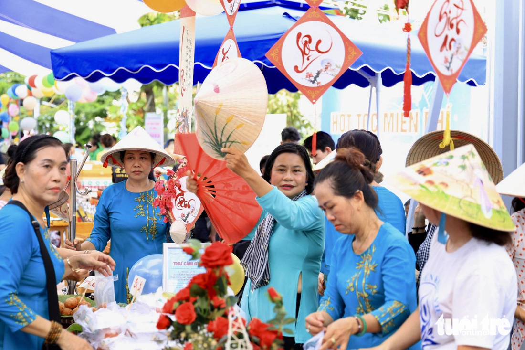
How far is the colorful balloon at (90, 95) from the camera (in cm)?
979.7
